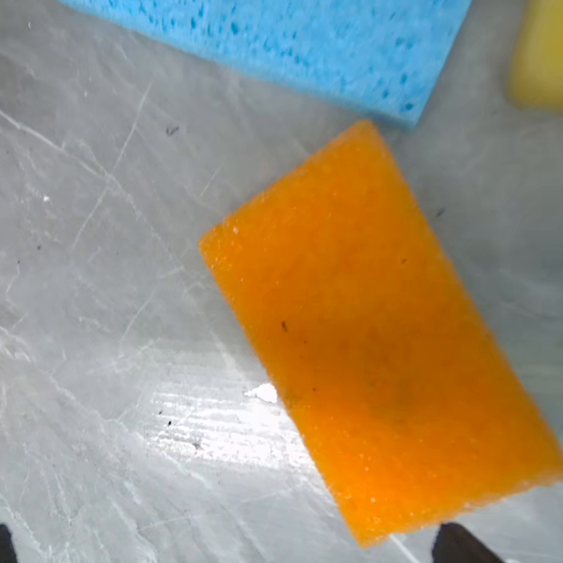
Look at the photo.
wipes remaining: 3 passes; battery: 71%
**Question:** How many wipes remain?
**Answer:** 3 passes

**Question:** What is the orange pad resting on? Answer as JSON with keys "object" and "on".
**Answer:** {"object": "orange pad", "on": "grey marbled surface"}

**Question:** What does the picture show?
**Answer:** An orange rectangular sponge-like pad lies on a grey marbled surface, with part of a blue sponge and a blurry yellow object at the top edge.

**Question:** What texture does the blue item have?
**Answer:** Porous, with small holes

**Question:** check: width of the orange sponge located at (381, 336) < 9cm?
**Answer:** Yes.

